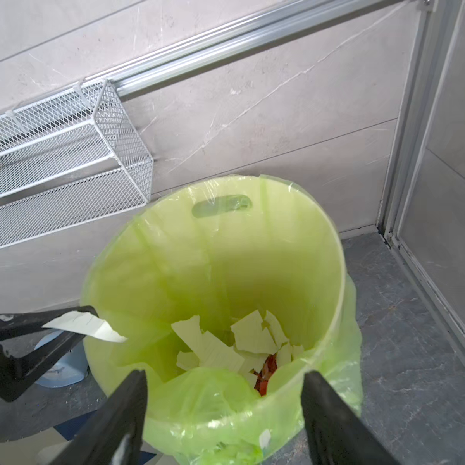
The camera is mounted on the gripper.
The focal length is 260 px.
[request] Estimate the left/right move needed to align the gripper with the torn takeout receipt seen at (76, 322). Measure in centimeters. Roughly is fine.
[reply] Best guess: 10 centimeters to the left.
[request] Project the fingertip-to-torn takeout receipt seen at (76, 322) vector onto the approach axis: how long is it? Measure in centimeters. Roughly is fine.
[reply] 7 centimeters ahead.
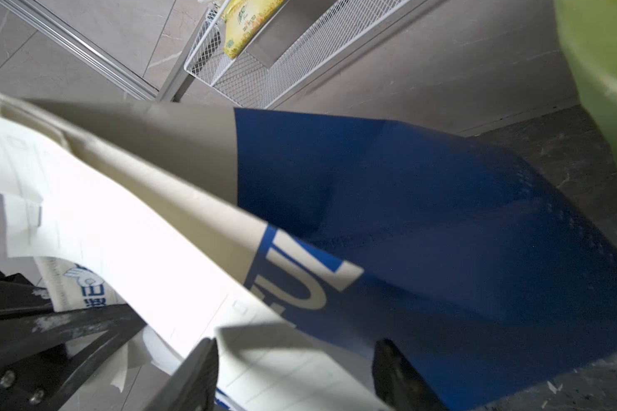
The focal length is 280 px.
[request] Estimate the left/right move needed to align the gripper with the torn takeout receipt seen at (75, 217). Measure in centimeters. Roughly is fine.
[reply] Best guess: 8 centimeters to the left.
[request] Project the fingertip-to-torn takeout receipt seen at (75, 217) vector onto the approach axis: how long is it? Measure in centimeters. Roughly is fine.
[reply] 2 centimeters ahead.
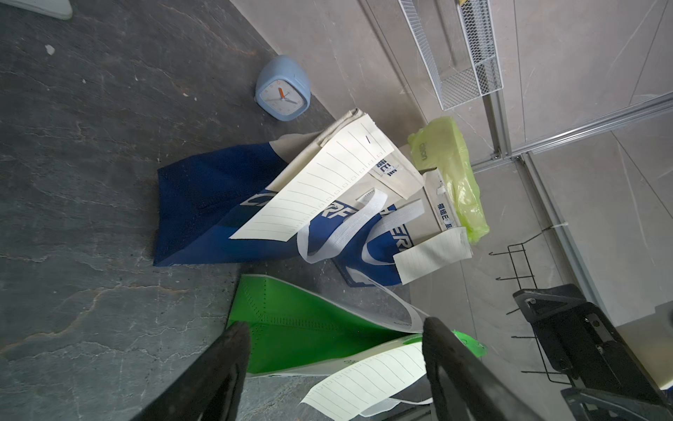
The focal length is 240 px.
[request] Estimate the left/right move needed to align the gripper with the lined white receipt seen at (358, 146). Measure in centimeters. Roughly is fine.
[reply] Best guess: 2 centimeters to the right.
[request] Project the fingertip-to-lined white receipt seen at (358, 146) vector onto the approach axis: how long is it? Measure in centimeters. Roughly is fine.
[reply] 12 centimeters ahead.
